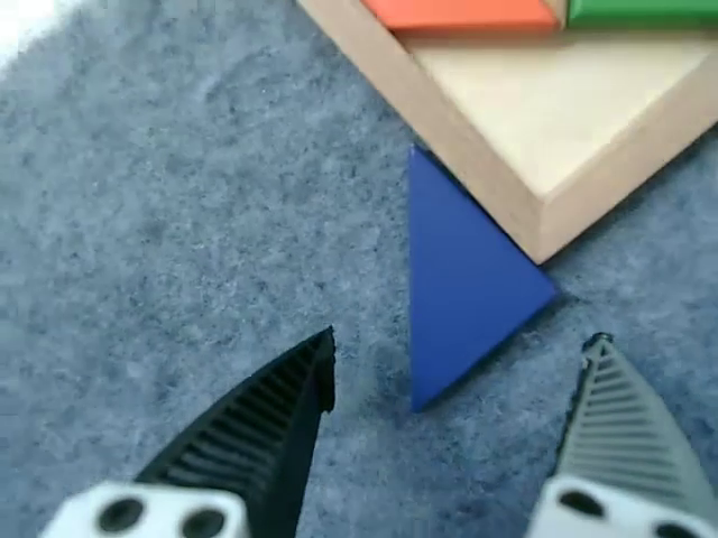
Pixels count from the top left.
(1) how about point x=533, y=358, is it farther than 250 mm from the camera
Yes or no?
Solution: No
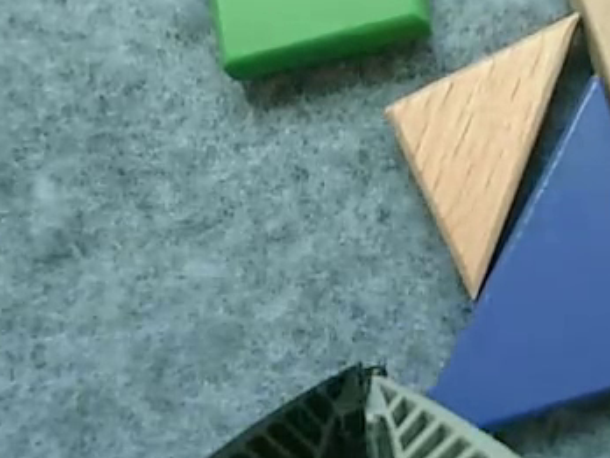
(2) how about the blue triangle at pixel x=579, y=293, is it farther than 60 mm from the camera
Yes or no?
Solution: Yes
